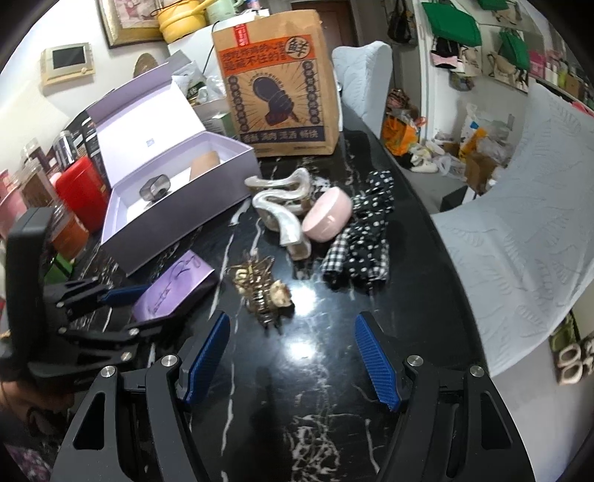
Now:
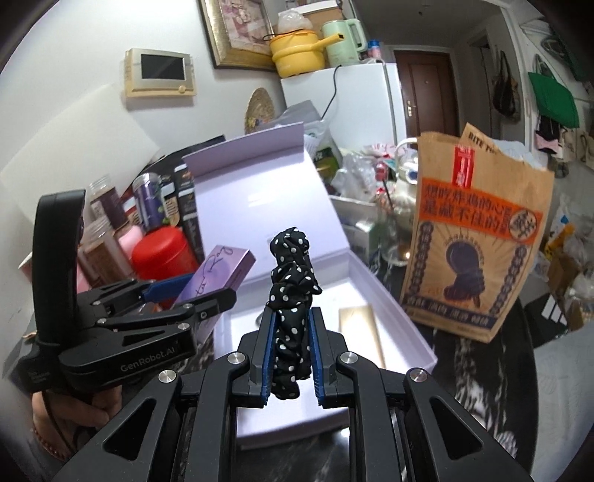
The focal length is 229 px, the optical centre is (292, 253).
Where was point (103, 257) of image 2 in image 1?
[36, 184]
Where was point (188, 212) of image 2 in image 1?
[93, 150]
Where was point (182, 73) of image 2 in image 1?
[83, 58]
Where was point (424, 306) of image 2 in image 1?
[258, 139]
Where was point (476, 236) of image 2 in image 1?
[267, 70]
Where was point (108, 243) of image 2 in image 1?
[40, 175]
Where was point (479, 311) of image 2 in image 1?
[302, 125]
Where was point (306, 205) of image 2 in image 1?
[172, 113]
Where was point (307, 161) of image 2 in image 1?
[174, 88]
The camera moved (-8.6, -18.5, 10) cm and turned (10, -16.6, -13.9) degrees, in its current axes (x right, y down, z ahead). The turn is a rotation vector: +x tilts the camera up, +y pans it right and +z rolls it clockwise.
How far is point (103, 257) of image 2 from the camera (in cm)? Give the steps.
Same point in image 1: (36, 184)
Lens distortion: too large to triangulate
Estimated depth: about 24.6 cm
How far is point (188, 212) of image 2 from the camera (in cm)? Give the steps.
Same point in image 1: (93, 150)
Lens distortion: too large to triangulate
Estimated depth: about 40.8 cm
